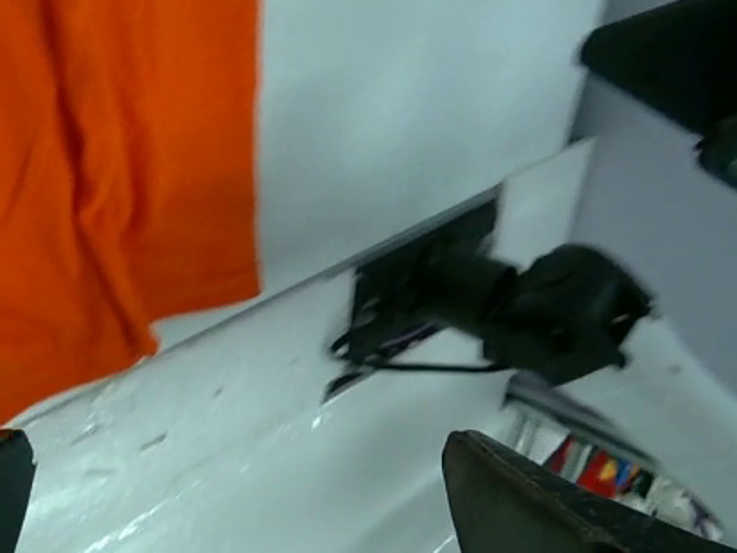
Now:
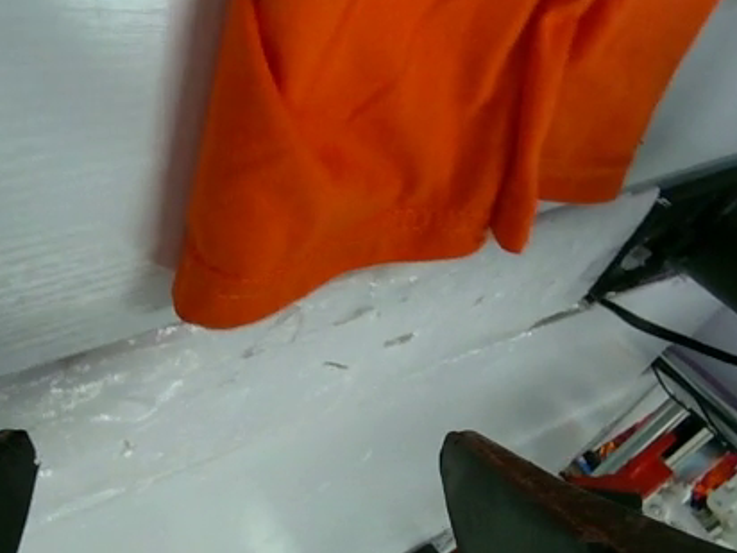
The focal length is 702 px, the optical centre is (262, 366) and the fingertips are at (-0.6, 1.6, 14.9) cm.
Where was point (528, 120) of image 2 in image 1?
[110, 278]
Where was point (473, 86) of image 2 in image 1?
[61, 267]
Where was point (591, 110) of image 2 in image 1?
[187, 248]
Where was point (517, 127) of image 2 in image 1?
[106, 283]
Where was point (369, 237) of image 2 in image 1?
[43, 375]
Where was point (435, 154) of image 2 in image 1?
[63, 312]
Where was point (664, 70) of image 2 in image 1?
[241, 205]
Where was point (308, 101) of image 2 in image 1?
out of view
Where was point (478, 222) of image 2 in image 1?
[121, 344]
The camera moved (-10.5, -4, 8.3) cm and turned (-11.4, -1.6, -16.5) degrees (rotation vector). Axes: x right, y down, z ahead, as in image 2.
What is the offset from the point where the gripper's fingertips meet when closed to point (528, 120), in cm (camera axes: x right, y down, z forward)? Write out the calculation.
Match in image 1: (110, 278)
Lens distortion: small
Without the rotation = (110, 278) rotated by (11.4, 1.6, 16.5) degrees = (176, 94)
Disparity in x = 176 - 528 = -352 px
Pixels from centre = 176 - 262 = -86 px
Depth = (focal length · move right - pixels from centre · move ahead) / disparity = (702 · (-10.5) - (-86) · 8.3) / (-352) = (-7371 - (-713.8)) / (-352) = -6657.2 / (-352) = 18.9 cm
Right of the camera = (x - centre x) · depth / focal length = (528 - 262) · 18.9 / 702 = 7.2 cm
Down from the camera = (y - centre y) · depth / focal length = (120 - 366) · 18.9 / 702 = -6.6 cm
Offset = (right, down, depth) - fingertips = (7.2, -6.6, 18.9) - (-0.6, 1.6, 14.9) = (7.8, -8.2, 4.0) cm
If I closed now, would that point be between the fingertips? no
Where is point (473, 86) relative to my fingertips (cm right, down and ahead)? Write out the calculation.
Match in image 1: (61, 267)
Lens distortion: small
Without the rotation = (61, 267) rotated by (11.4, 1.6, 16.5) degrees = (130, 67)
Disparity in x = 130 - 473 = -343 px
Pixels from centre = 130 - 262 = -132 px
Depth = (focal length · move right - pixels from centre · move ahead) / disparity = (702 · (-10.5) - (-132) · 8.3) / (-343) = (-7371 - (-1095.6)) / (-343) = -6275.4 / (-343) = 18.3 cm
Right of the camera = (x - centre x) · depth / focal length = (473 - 262) · 18.3 / 702 = 5.5 cm
Down from the camera = (y - centre y) · depth / focal length = (86 - 366) · 18.3 / 702 = -7.3 cm
Offset = (right, down, depth) - fingertips = (5.5, -7.3, 18.3) - (-0.6, 1.6, 14.9) = (6.1, -8.9, 3.4) cm
If I closed now, would that point be between the fingertips? no
